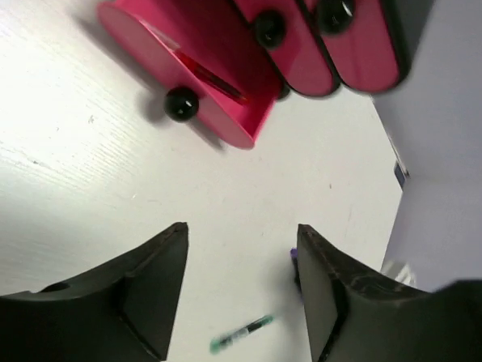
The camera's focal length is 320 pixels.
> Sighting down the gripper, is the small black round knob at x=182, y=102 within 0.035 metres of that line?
no
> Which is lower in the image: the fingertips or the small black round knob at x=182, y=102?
the fingertips
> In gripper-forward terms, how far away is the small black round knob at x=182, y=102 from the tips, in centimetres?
around 14.8 centimetres
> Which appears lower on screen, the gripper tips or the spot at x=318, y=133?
the gripper tips
